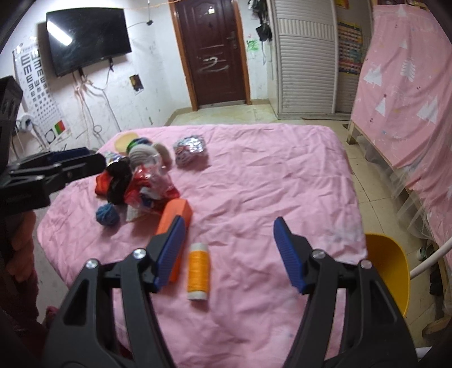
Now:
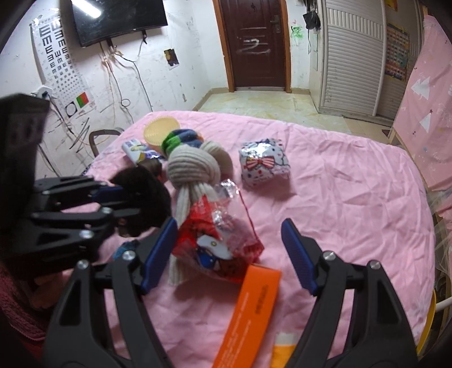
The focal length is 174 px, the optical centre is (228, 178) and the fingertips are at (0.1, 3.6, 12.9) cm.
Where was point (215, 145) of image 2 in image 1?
[157, 143]
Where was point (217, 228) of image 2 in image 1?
[150, 181]
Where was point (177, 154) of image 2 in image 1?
[133, 149]
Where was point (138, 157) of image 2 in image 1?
[109, 161]
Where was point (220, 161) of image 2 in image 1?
[161, 152]
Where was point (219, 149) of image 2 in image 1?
[160, 145]
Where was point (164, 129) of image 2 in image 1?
[127, 140]
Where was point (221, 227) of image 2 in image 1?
[152, 181]
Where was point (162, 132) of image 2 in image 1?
[126, 143]
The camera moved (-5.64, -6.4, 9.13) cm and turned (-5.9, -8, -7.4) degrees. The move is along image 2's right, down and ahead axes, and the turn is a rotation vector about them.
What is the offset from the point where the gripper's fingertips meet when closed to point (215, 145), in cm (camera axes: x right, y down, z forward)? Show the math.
Same point in image 1: (157, 143)
Lens distortion: too large to triangulate
Depth by eye ≈ 18.2 cm
Right of the camera = (x - centre x) × depth / focal length = (215 - 228) × 18.2 / 174 = -1.4 cm
Down from the camera = (y - centre y) × depth / focal length = (145 - 178) × 18.2 / 174 = -3.5 cm
Offset = (right, down, depth) - fingertips = (-1.4, -3.5, 18.2) - (0.1, 3.6, 12.9) = (-1.5, -7.1, 5.3) cm
Would closing now pinch that exact spot? no
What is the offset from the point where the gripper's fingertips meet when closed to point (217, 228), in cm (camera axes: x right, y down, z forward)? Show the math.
Same point in image 1: (150, 181)
Lens distortion: small
Corrected for the turn = (150, 181) rotated by (5.9, 8, 7.4) degrees = (179, 155)
Shift in y = 155 - 228 = -73 px
Pixels from centre = 155 - 178 = -23 px
Depth = (focal length × move down - pixels from centre × move ahead) / shift = (174 × (-6.4) - (-23) × 9.13) / (-73) = (-1113.6 - (-209.99)) / (-73) = -903.61 / (-73) = 12.4 cm
Right of the camera = (x - centre x) × depth / focal length = (217 - 228) × 12.4 / 174 = -0.8 cm
Down from the camera = (y - centre y) × depth / focal length = (228 - 178) × 12.4 / 174 = 3.6 cm
Offset = (right, down, depth) - fingertips = (-0.8, 3.6, 12.4) - (0.1, 3.6, 12.9) = (-0.9, 0.0, -0.5) cm
Would closing now pinch that exact spot? yes
